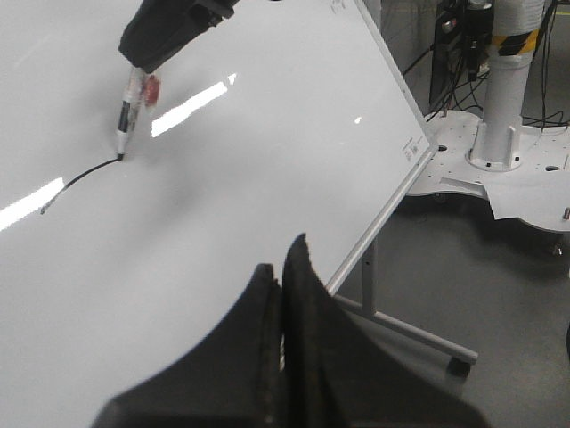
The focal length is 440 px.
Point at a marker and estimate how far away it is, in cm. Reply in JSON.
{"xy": [134, 91], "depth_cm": 38.6}
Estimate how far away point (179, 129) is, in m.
0.457
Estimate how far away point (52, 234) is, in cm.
36.7
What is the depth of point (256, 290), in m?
0.107
